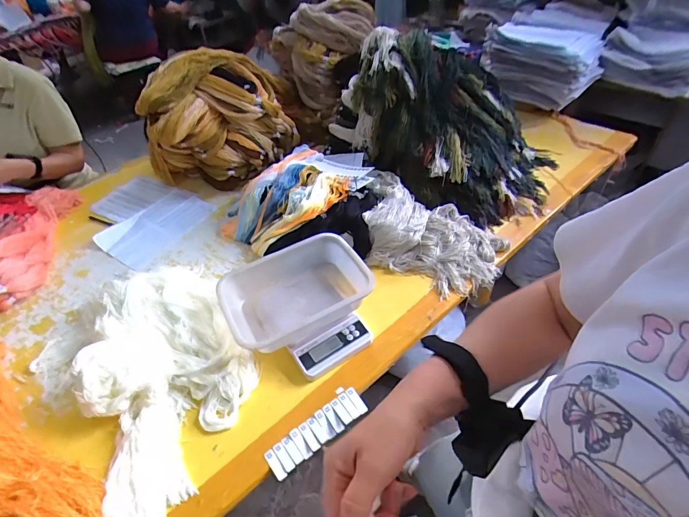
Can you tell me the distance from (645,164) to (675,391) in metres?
1.894

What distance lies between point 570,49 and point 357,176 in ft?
3.092

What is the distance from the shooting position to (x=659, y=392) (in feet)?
0.615

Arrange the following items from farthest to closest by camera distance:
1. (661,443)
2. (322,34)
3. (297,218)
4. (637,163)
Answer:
(637,163) > (322,34) > (297,218) > (661,443)

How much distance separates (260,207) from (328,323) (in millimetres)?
439

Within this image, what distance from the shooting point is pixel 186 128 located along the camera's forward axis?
1.052 meters

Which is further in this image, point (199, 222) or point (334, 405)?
point (199, 222)

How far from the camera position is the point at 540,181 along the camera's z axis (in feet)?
3.630

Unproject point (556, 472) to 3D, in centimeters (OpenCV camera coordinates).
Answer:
(12.7, 12.8, 22.7)

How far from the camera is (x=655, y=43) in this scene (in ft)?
4.630

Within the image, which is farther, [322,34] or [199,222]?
[322,34]

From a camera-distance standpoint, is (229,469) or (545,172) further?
(545,172)

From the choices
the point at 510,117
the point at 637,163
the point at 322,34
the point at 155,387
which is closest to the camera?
the point at 155,387

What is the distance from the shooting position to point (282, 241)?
952 mm

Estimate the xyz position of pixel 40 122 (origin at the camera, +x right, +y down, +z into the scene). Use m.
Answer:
(-1.044, -0.468, 1.299)

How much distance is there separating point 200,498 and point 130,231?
31.31 inches

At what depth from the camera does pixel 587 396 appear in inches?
8.67

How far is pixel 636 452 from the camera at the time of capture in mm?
188

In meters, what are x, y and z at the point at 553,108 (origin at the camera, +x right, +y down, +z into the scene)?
(0.800, -0.575, 1.451)

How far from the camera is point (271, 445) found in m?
0.641

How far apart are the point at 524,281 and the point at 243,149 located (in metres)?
1.322

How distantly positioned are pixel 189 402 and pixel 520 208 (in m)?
0.910

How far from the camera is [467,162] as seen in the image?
1.003 meters
